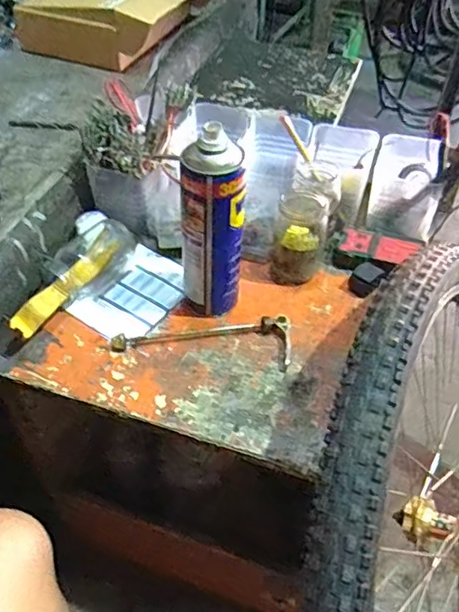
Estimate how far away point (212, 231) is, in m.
0.57
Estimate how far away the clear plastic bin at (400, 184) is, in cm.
74.0
